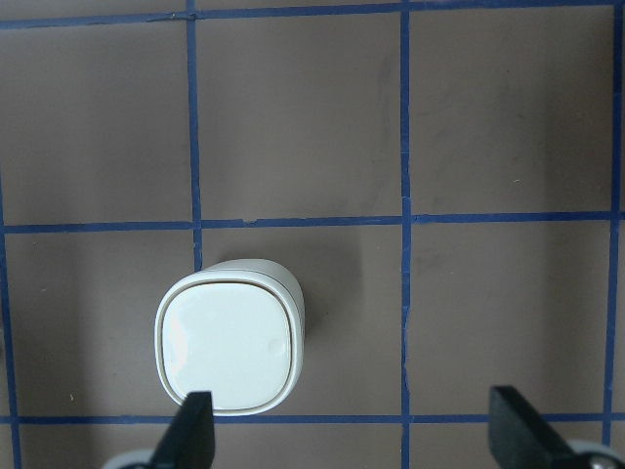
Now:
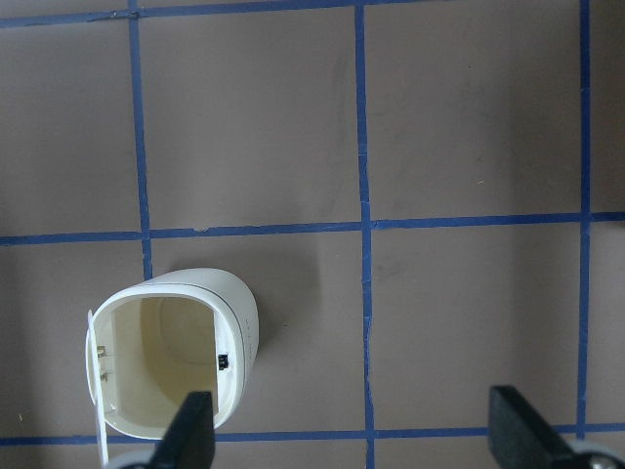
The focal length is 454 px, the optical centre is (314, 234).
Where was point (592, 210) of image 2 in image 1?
[621, 209]
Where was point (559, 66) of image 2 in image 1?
[593, 72]
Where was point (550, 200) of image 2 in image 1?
[582, 199]
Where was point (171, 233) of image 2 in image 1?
[221, 223]
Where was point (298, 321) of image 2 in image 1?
[339, 310]
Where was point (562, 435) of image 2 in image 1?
[589, 422]
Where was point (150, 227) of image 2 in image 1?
[202, 217]
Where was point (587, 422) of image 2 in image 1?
[613, 411]
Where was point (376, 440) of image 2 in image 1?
[411, 424]
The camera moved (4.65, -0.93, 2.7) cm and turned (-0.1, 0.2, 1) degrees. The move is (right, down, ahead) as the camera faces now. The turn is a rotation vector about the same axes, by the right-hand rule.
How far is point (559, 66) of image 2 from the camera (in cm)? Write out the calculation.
Match in image 1: (593, 72)
Lens distortion: small
Corrected for the turn = (593, 72) rotated by (0.1, -0.2, -1) degrees = (588, 67)
Disparity in x = 588 - 559 = 29 px
Pixels from centre = 588 - 314 = 274 px
Depth = (focal length · move right - pixels from centre · move ahead) / disparity = (454 · 4.65 - 274 · 2.7) / 29 = (2111.1 - 739.8) / 29 = 1371.3 / 29 = 47.3 cm
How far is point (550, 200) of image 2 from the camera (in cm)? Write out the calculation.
Match in image 1: (582, 199)
Lens distortion: small
Corrected for the turn = (582, 199) rotated by (0.1, -0.2, -1) degrees = (579, 194)
Disparity in x = 579 - 550 = 29 px
Pixels from centre = 579 - 314 = 265 px
Depth = (focal length · move right - pixels from centre · move ahead) / disparity = (454 · 4.65 - 265 · 2.7) / 29 = (2111.1 - 715.5) / 29 = 1395.6 / 29 = 48.1 cm
